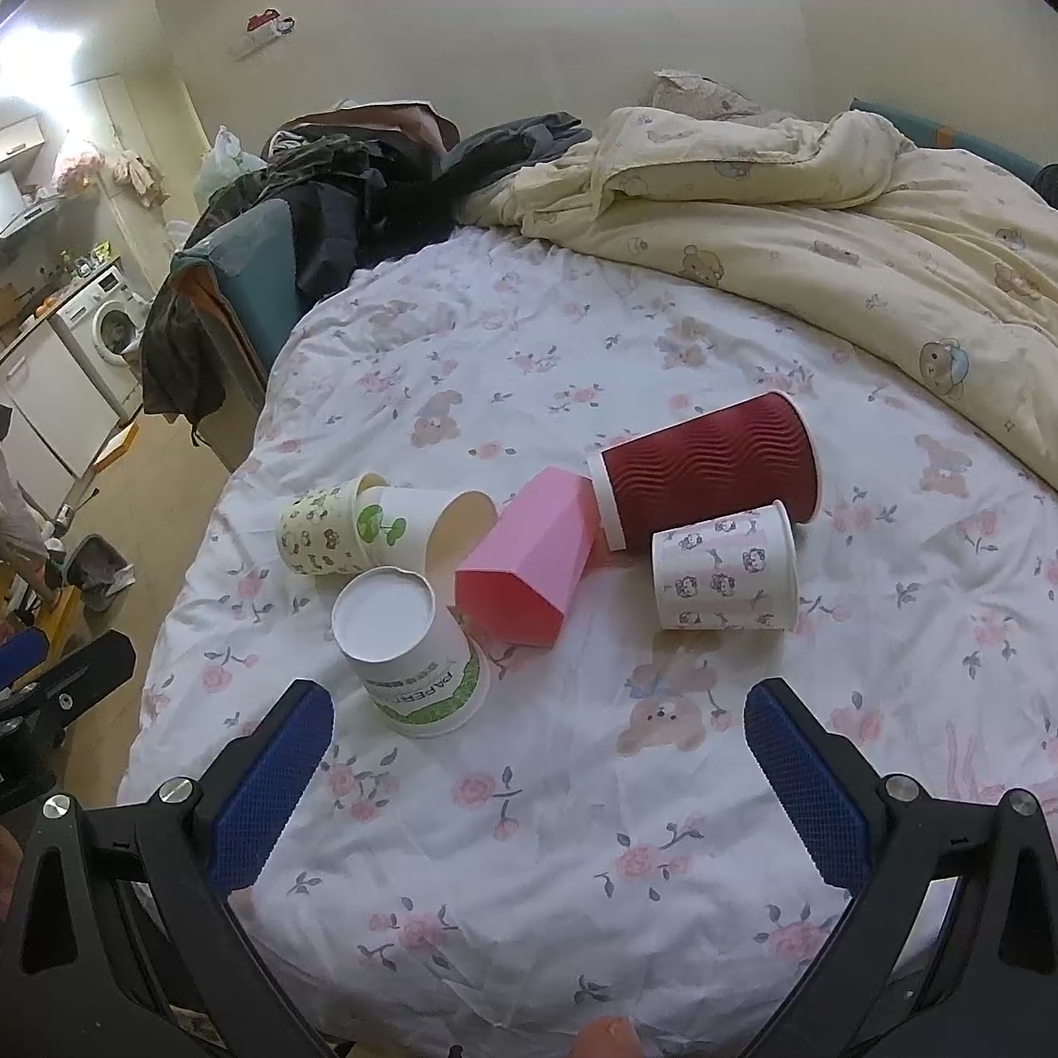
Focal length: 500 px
When swapping the pink faceted cup seen at [529, 562] and the white cartoon-print cup seen at [721, 566], which object travels toward the right of the frame: the pink faceted cup seen at [529, 562] or the white cartoon-print cup seen at [721, 566]?

the pink faceted cup

Scanning this photo from top to bottom, which do you reach first, the dark red ribbed cup seen at [709, 469] or the white-and-green paper cup seen at [411, 652]?

the dark red ribbed cup

If I poke the right side of the pink faceted cup seen at [529, 562], as seen in the image, does it move closer to the white cartoon-print cup seen at [721, 566]?

no

To swap the white-and-green paper cup seen at [411, 652] and the dark red ribbed cup seen at [709, 469], which way should someone at the camera slide the dark red ribbed cup seen at [709, 469], left or right?

left

If motion from the dark red ribbed cup seen at [709, 469]'s position to the white-and-green paper cup seen at [411, 652]'s position continued one more equal step, would it end up to the right or left of the white-and-green paper cup seen at [411, 652]?

left

